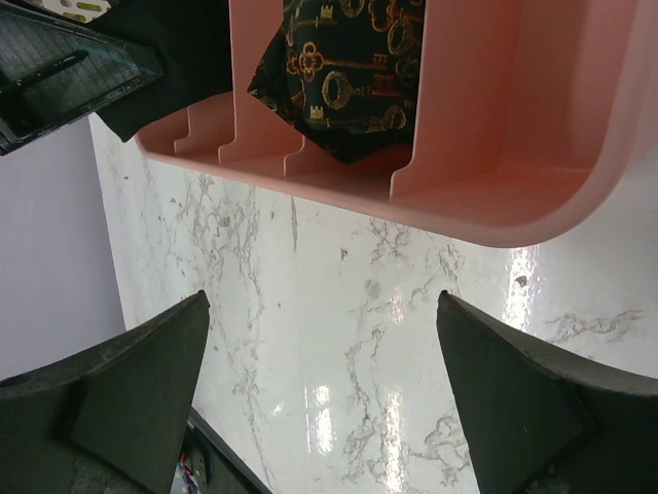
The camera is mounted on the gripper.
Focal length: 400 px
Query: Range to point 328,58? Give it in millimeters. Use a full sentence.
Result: The range from the camera to point 328,58 is 122 mm.
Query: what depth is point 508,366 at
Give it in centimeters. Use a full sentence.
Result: From the viewpoint of this photo, point 508,366 is 9.1 cm away.
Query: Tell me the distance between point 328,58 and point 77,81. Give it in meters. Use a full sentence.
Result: Point 328,58 and point 77,81 sit about 0.155 m from each other.
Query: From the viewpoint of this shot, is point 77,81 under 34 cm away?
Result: Yes.
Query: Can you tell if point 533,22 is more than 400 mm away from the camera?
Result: No.
